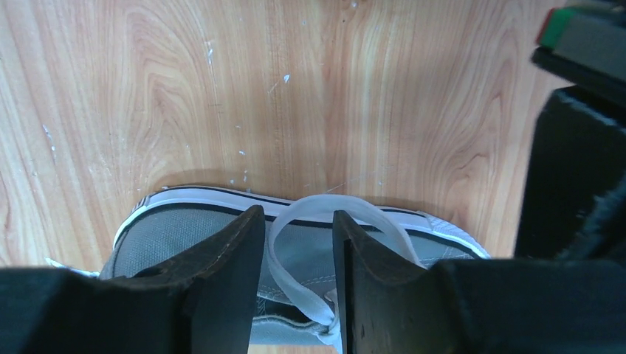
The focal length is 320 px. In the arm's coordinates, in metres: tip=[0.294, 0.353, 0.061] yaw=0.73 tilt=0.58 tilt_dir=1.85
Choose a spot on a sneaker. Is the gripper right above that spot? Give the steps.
Sneaker: pixel (179, 215)
Spot straight below the gripper: (280, 180)
Gap right in the picture ≈ -0.054 m
Gap up in the picture ≈ -0.002 m
Picture right, in the arm's axes = (cos(yaw), sin(yaw)) = (cos(0.73), sin(0.73)) = (0.745, 0.667)
Picture up, in the arm's axes = (-sin(yaw), cos(yaw)) = (-0.667, 0.745)
Move = gap right × picture right + gap up × picture up = -0.054 × (0.745, 0.667) + (-0.002) × (-0.667, 0.745) = (-0.039, -0.038) m
Target = tip + move = (0.294, 0.353) + (-0.039, -0.038) = (0.255, 0.315) m
Length of the move = √((-0.039)² + (-0.038)²) = 0.054 m
Lined up (within 0.02 m)? 0.054 ≥ 0.02, so no
